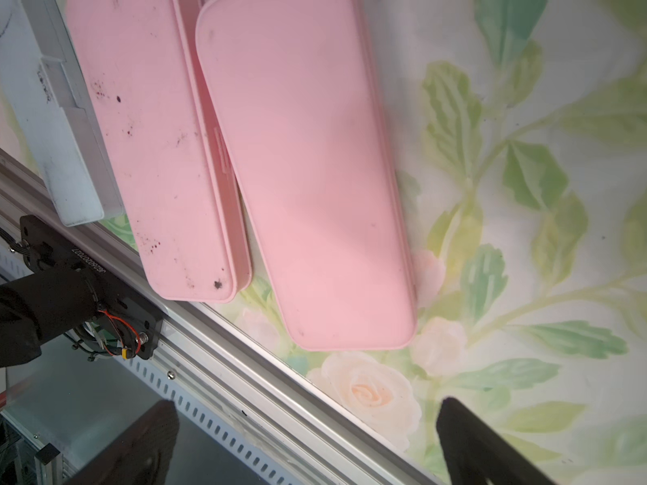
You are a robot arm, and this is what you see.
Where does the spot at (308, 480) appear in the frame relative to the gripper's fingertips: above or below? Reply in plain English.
The spot at (308, 480) appears below the gripper's fingertips in the frame.
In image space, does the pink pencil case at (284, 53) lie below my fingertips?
No.
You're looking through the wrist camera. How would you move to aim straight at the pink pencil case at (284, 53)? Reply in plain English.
Correction is 1.2cm to the left and 11.0cm up.
